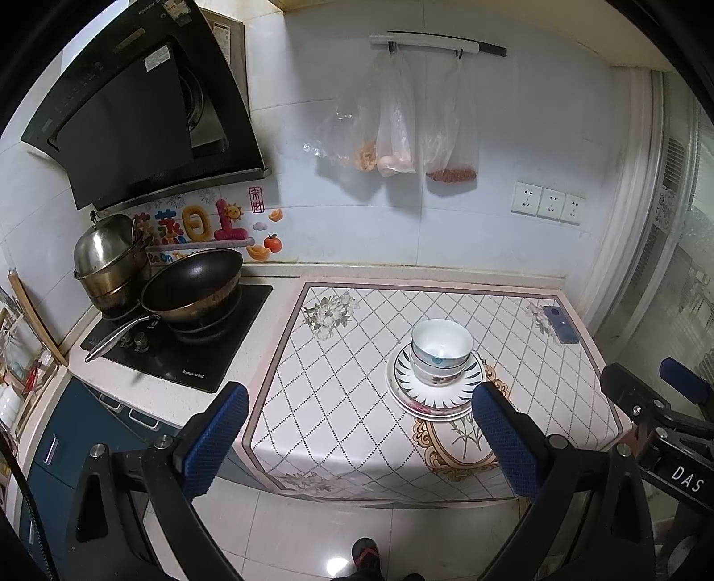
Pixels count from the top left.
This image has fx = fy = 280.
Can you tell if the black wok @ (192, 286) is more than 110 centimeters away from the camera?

No.

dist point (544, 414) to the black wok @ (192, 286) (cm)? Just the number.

95.8

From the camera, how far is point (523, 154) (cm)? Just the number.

54.6

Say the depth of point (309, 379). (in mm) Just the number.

555

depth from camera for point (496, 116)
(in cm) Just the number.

49.9

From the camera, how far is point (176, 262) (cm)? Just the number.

69.8

